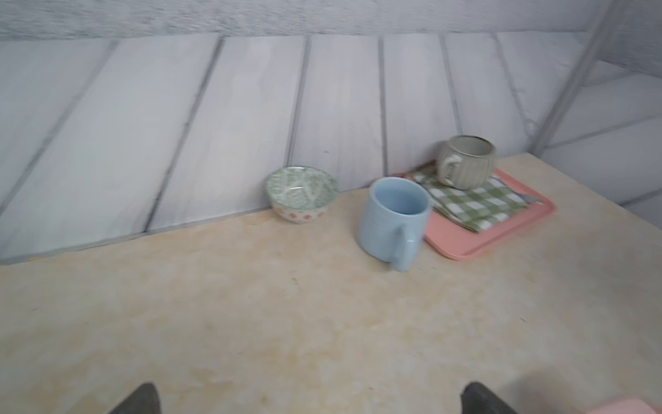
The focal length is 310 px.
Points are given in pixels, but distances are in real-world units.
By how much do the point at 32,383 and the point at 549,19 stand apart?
0.992 meters

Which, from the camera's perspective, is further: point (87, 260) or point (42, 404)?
point (87, 260)

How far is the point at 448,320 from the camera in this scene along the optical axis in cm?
40.5

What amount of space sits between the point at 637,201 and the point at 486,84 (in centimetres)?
36.1

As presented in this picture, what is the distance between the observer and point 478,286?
45.7cm

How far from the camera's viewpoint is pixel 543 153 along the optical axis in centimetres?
79.4

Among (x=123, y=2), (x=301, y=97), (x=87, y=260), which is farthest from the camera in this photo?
(x=301, y=97)

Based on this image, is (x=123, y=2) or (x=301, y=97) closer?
(x=123, y=2)

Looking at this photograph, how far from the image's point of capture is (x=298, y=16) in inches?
17.73

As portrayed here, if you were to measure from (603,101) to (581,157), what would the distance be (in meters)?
0.108

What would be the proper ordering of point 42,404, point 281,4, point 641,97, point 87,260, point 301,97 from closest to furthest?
point 42,404, point 87,260, point 281,4, point 301,97, point 641,97

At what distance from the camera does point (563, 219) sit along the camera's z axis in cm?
61.3

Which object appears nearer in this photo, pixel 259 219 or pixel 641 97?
pixel 259 219

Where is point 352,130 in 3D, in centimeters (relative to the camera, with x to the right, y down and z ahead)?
(3.5, -12.3, 54.5)

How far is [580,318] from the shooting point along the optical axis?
0.442 m

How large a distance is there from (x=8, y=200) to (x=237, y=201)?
11.49 inches

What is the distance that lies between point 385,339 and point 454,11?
52.2 centimetres

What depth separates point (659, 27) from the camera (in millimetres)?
631

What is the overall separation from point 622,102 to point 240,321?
0.821 metres

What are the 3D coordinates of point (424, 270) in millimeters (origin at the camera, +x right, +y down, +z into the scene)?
(133, 87, 463)

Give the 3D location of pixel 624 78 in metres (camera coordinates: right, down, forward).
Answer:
(0.573, -0.239, 0.677)

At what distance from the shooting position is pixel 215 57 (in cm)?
41.2

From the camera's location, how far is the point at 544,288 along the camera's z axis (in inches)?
18.58
